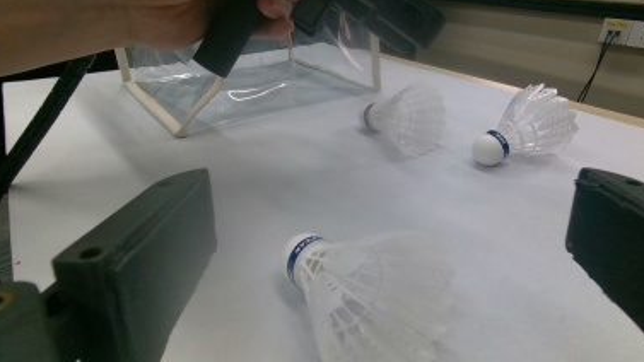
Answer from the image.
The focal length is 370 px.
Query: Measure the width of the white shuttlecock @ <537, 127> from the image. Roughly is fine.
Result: Around 0.05 meters, I'd say.
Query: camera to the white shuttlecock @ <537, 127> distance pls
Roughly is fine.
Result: About 0.29 meters from the camera.
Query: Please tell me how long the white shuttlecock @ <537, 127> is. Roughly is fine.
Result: That's around 0.07 meters.
